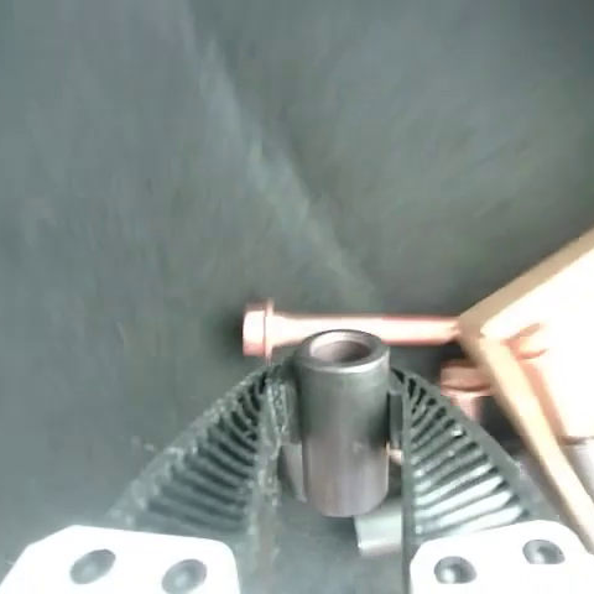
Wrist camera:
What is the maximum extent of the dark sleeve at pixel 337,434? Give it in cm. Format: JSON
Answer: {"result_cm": 4.3}
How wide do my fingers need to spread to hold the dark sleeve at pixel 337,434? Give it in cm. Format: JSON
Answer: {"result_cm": 1.9}
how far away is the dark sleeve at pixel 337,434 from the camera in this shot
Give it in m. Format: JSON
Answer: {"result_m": 0.122}
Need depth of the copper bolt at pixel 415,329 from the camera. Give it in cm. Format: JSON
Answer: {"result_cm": 21.5}
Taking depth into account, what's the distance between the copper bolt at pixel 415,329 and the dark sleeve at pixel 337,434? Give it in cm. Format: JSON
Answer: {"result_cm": 9.7}
